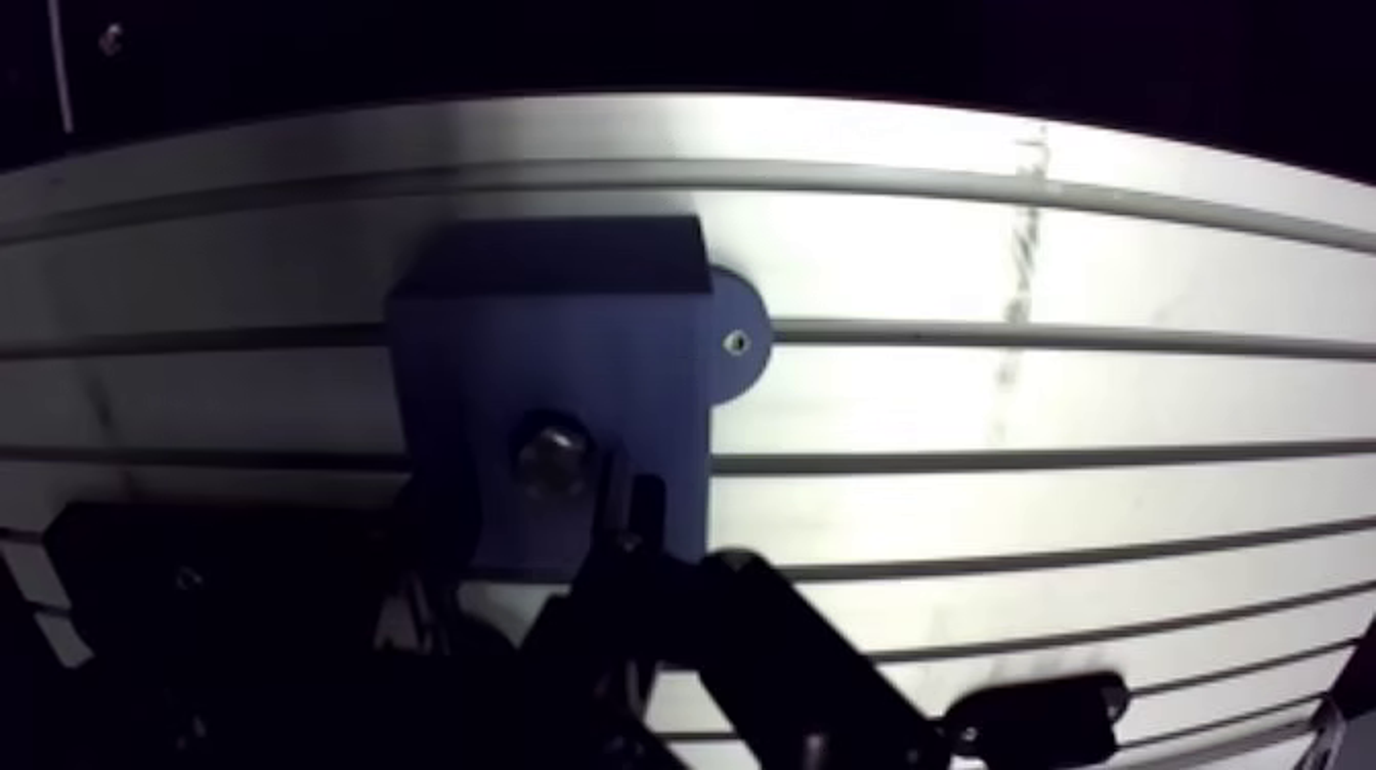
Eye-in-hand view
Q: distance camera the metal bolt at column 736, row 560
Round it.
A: 13cm
